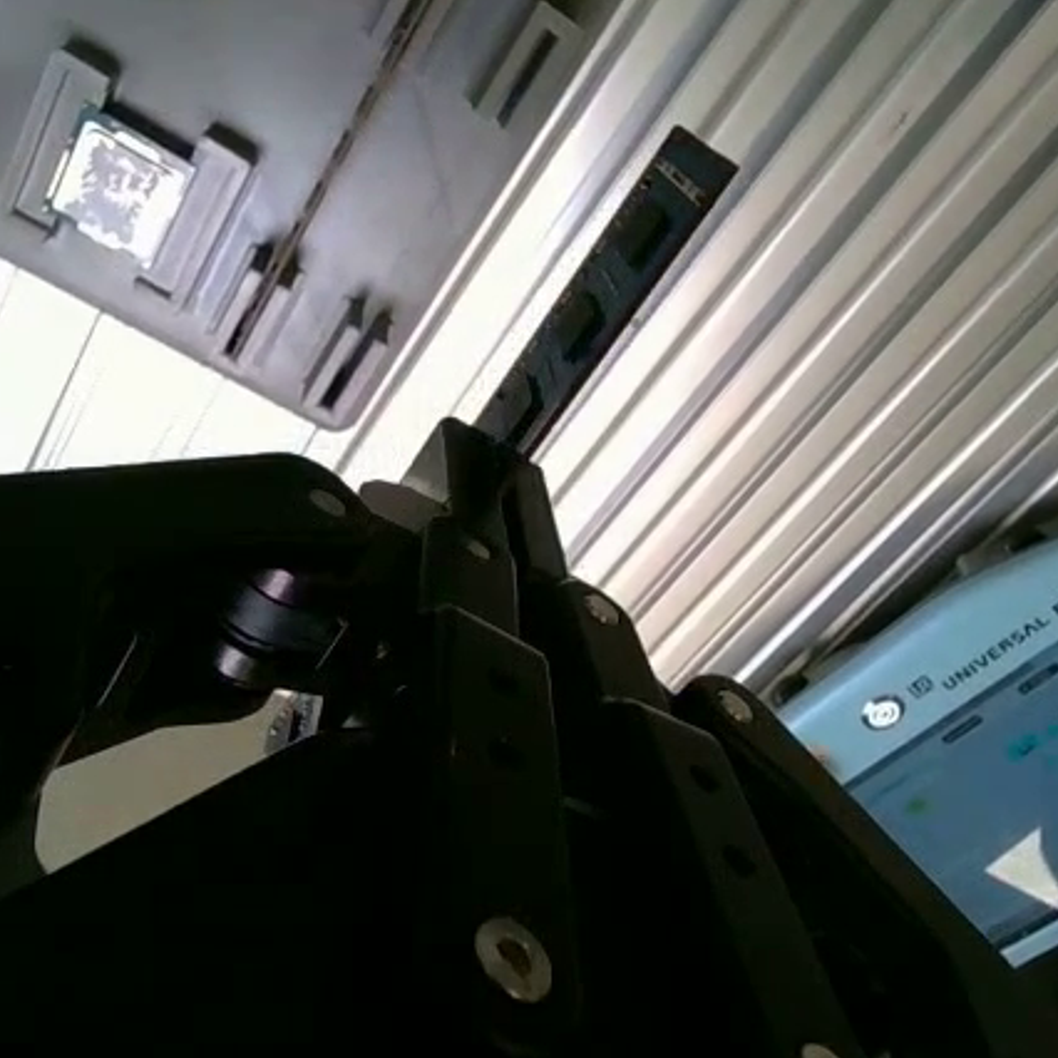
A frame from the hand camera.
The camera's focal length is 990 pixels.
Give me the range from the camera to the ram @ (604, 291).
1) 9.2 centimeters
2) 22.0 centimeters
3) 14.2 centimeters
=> 3
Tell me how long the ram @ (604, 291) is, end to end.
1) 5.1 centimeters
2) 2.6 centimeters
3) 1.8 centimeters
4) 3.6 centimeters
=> 1
